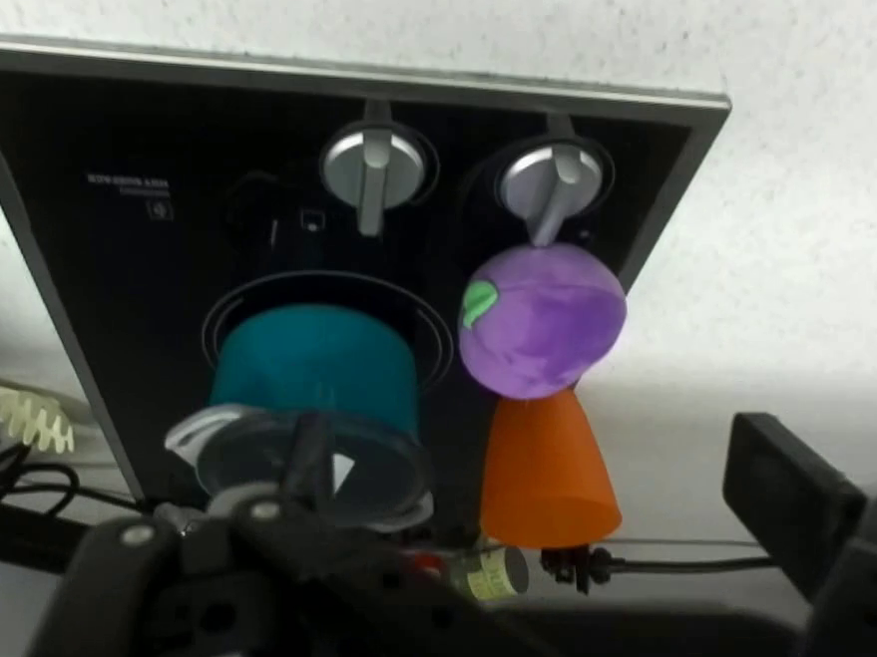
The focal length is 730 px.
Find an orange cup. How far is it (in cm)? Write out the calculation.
Position in the image: (547, 472)
Edges: (483, 483), (605, 462)
Size in the image = sqrt((605 - 483)^2 + (483 - 462)^2) = 124 px
Actual size: about 7.0 cm
Depth = focal length * actual size / size in the image = 730 * 7.0 / 124 = 41.2 cm
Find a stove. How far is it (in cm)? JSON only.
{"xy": [85, 233], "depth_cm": 34.8}
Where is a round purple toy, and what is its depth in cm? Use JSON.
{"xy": [542, 322], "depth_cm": 30.2}
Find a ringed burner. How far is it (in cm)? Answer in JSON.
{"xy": [328, 287], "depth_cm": 37.4}
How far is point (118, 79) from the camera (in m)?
0.284
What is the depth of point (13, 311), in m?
0.405
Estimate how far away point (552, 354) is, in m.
0.308
